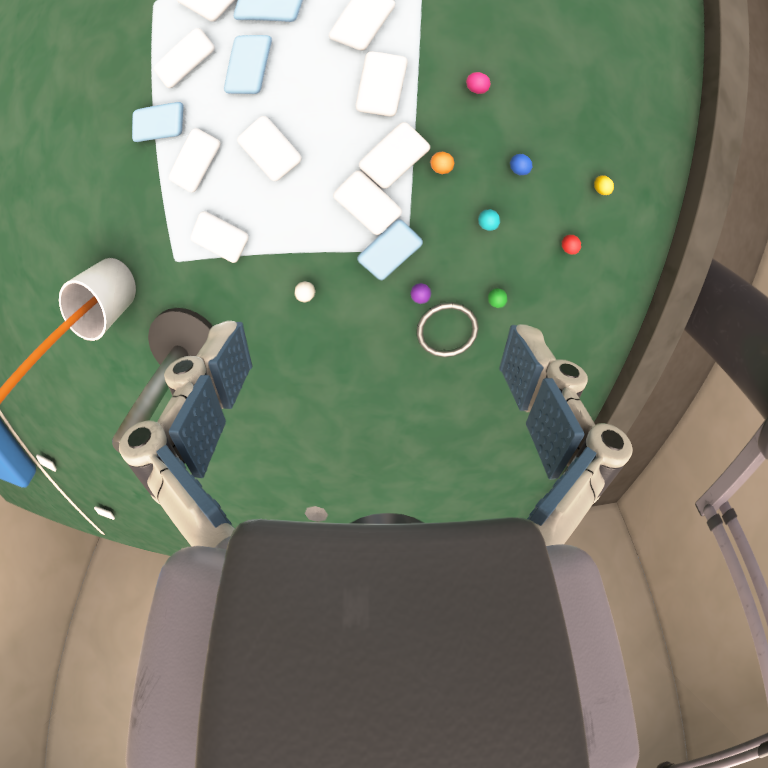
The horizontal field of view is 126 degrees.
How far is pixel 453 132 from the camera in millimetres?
213

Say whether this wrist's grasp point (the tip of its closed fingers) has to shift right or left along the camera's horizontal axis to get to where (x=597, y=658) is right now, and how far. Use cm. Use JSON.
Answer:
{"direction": "right", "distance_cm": 3.4}

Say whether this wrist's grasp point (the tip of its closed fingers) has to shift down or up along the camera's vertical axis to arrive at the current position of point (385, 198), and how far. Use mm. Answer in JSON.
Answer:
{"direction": "up", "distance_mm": 124}

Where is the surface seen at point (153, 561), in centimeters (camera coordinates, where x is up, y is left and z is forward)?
(-107.8, 140.0, 161.3)

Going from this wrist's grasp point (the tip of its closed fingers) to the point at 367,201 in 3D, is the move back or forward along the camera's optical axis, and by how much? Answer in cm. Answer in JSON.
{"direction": "forward", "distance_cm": 10.1}

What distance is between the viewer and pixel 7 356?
32.2 centimetres

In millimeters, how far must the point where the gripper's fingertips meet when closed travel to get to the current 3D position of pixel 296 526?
113

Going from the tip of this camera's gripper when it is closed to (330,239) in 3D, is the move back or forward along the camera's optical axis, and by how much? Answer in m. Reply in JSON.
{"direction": "forward", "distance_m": 0.129}

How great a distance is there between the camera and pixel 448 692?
0.019 meters

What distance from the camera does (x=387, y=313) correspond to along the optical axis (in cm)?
31.6

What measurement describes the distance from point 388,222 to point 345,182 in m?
0.046

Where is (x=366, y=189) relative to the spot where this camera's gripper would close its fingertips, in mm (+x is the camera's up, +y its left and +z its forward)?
(129, 10, 95)

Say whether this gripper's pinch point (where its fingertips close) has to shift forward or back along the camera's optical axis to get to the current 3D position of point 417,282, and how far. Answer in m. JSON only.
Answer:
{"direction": "forward", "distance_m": 0.157}

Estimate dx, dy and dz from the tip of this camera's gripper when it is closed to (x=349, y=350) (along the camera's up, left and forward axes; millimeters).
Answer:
(16, 31, 202)

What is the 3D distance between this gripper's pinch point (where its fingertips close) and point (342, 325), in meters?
0.191

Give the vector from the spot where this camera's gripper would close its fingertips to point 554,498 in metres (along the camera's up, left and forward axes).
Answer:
(-0.043, -0.043, -0.067)

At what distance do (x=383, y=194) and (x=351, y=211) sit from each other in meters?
0.028

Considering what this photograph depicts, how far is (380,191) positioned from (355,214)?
0.026 meters

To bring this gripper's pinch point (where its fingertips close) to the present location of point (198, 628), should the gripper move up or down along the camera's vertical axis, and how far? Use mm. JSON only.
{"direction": "down", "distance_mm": 51}

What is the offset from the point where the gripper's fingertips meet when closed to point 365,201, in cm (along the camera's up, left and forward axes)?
(12.1, 1.1, 10.1)
